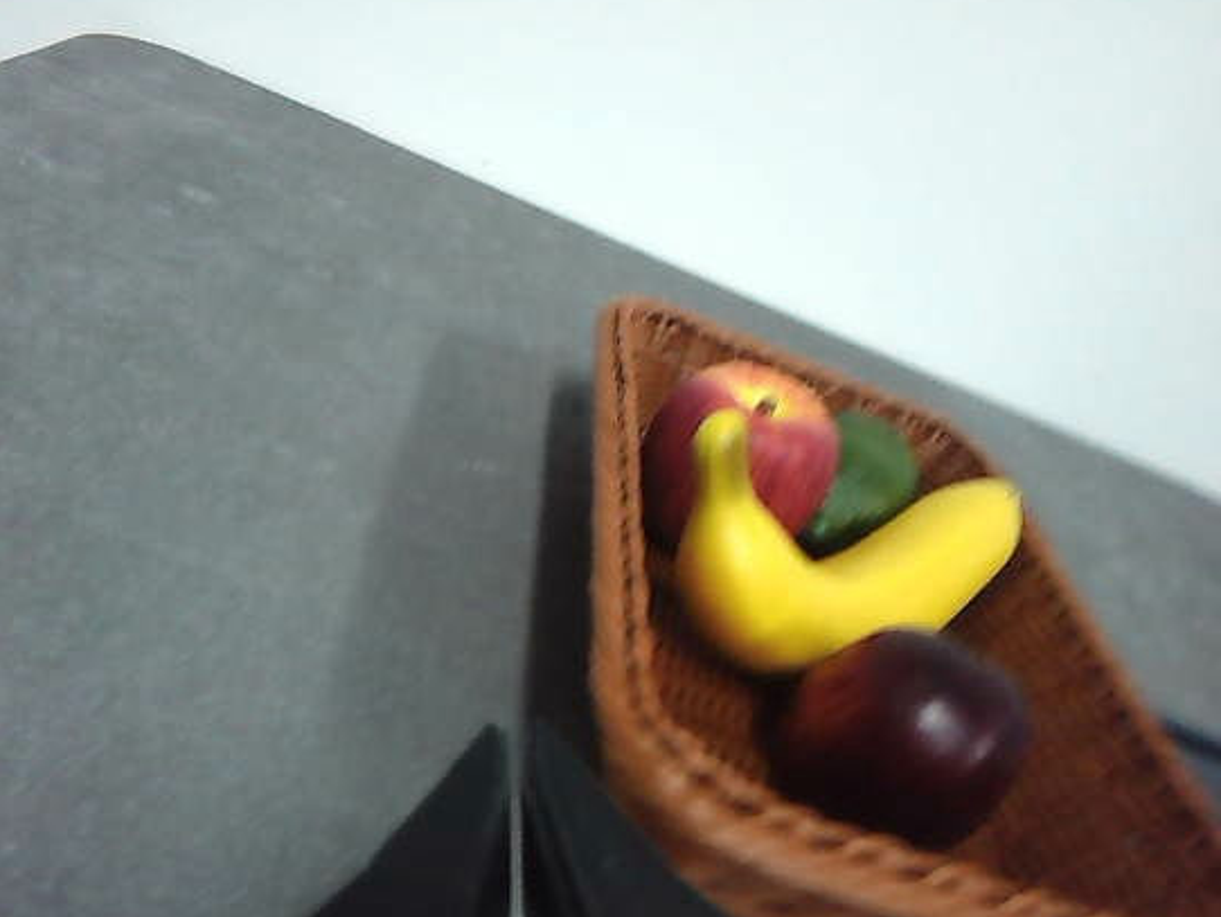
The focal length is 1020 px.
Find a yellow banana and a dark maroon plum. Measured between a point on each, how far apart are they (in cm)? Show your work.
Yellow banana: at (794, 577), depth ≈ 31.6 cm
Dark maroon plum: at (899, 735), depth ≈ 27.7 cm
Difference in the image plane ≈ 4.4 cm
Depth difference = 31.6 − 27.7 = 3.9 cm
Straight-line distance = √(difference in the image plane² + depth difference²) = √(4.4² + 3.9²) = 5.9 cm
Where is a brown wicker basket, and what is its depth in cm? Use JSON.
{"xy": [836, 902], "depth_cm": 24.5}
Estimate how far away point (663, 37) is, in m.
0.643
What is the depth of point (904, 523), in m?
0.391
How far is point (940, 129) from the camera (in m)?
0.666
